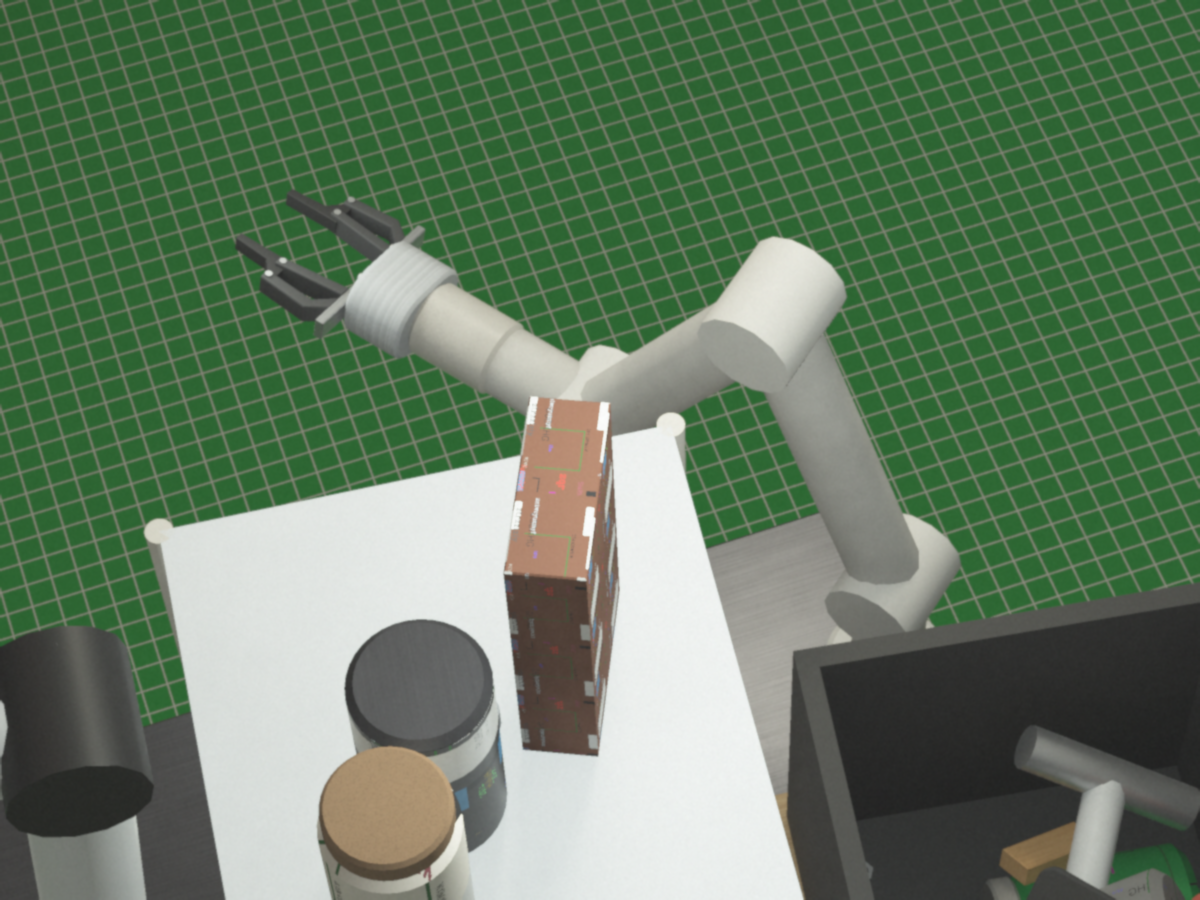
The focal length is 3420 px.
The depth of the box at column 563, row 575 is one hundred forty-seven centimetres.
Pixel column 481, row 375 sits two hundred ten centimetres from the camera.
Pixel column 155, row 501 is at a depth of three hundred thirty-seven centimetres.
